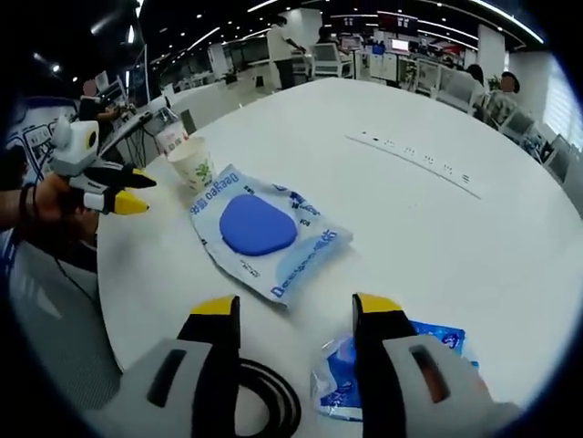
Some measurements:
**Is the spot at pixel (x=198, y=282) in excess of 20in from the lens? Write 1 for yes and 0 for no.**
0

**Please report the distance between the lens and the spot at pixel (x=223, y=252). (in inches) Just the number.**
8.2

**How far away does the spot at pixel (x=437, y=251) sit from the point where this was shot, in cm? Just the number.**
17.7

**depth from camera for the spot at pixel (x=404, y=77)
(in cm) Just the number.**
253.6

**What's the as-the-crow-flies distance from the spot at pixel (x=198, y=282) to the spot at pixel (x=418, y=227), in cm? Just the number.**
27.3

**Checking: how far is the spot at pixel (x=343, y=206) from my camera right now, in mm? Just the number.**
241

